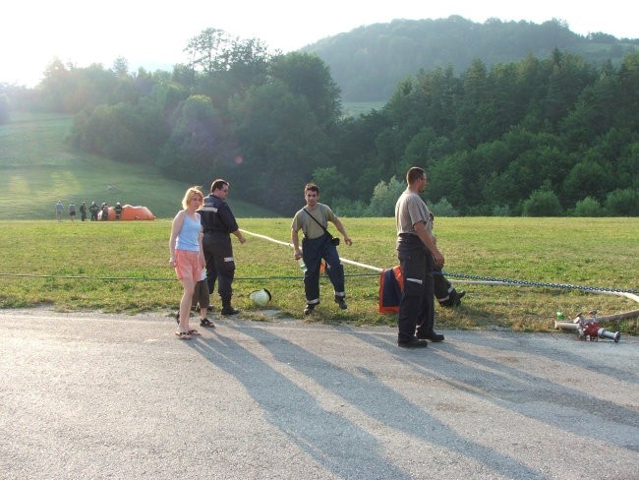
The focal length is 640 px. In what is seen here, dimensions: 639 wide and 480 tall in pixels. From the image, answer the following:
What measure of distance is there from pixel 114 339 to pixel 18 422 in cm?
269

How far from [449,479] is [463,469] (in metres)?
0.17

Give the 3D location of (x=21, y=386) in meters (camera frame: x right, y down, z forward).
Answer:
(-2.71, 1.32, 5.85)

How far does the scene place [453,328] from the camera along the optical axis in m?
8.25

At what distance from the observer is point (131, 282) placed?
12.3m

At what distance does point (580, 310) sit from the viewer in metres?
9.05

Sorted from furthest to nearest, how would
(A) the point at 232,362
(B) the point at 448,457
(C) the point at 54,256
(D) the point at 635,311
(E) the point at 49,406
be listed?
(C) the point at 54,256 → (D) the point at 635,311 → (A) the point at 232,362 → (E) the point at 49,406 → (B) the point at 448,457

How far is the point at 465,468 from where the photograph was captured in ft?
13.7

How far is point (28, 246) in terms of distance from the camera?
20172 millimetres

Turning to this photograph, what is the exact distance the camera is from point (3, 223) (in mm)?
37594

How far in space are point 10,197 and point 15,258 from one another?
55.4 m

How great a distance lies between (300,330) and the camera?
8195 millimetres

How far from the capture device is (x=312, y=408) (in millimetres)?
5297

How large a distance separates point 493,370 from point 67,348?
4617 millimetres

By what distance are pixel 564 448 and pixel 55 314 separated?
24.1 ft

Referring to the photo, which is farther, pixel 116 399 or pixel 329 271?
pixel 329 271

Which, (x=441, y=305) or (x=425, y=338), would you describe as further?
(x=441, y=305)

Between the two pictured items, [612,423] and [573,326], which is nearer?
[612,423]

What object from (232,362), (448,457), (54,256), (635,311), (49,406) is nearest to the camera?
(448,457)

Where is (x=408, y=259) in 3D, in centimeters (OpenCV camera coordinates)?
(102, 22, 738)

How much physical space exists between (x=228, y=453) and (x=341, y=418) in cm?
102

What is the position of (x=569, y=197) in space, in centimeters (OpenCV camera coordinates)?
(3077, -526, 7931)

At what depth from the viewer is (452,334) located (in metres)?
7.93
